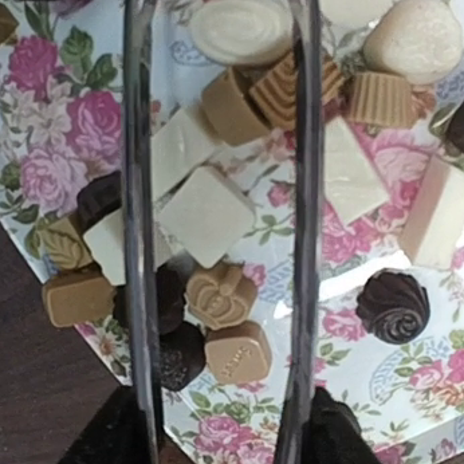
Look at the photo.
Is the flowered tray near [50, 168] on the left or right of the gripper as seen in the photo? Left
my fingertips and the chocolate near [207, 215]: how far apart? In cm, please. 7 centimetres
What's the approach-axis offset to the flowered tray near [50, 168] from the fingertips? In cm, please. 11 centimetres
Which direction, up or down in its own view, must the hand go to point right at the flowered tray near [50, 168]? Up
